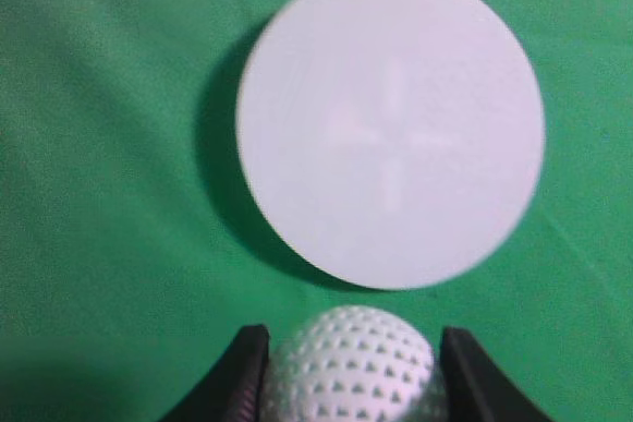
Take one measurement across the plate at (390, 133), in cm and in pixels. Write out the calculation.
Physical size ≈ 12.3 cm
Edge pixels: (236, 138), (544, 138)
Size in the image = 544 - 236 = 308 px
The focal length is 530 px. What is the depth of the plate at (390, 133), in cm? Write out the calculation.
Distance = focal length · physical size / size in the image = 530 · 12.3 / 308 = 21.2 cm
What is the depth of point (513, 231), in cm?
22.5
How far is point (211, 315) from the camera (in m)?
0.237
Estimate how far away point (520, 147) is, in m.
0.217
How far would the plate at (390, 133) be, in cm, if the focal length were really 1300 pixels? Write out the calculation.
Distance = focal length · physical size / size in the image = 1300 · 12.3 / 308 = 51.9 cm
